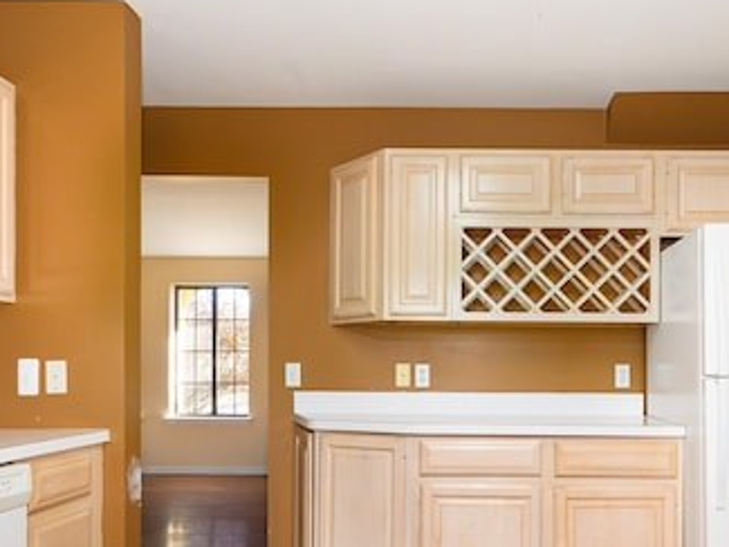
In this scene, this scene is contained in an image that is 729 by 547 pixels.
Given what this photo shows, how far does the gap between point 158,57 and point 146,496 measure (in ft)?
15.2

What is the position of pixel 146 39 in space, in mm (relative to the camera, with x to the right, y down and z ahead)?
(-843, -909, 3192)

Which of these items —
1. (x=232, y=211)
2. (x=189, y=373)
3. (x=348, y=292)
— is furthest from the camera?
(x=189, y=373)

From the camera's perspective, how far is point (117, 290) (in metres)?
2.73

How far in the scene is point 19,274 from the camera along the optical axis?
9.09 feet

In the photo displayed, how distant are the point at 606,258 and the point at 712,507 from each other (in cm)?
127

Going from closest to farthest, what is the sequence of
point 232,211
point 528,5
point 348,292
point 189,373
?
1. point 528,5
2. point 348,292
3. point 232,211
4. point 189,373

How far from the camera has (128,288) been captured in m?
2.77

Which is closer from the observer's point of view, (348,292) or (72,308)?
(72,308)

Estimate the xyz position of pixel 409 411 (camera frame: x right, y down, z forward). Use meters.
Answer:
(0.22, 0.68, 3.63)

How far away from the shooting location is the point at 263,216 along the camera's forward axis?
6911 mm

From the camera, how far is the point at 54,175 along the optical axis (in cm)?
280

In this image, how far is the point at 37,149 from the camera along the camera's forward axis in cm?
281

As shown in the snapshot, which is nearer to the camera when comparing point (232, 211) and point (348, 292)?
point (348, 292)

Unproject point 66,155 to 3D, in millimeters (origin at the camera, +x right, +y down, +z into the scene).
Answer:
(-1026, -397, 2808)

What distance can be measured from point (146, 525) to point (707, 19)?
4753 mm

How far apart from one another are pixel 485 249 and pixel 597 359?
31.5 inches

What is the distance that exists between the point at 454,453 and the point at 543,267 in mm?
1015

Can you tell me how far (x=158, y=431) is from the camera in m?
7.86

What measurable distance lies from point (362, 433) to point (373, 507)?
304 millimetres

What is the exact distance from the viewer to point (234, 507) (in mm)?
5988

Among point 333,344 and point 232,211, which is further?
point 232,211

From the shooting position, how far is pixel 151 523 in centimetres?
548
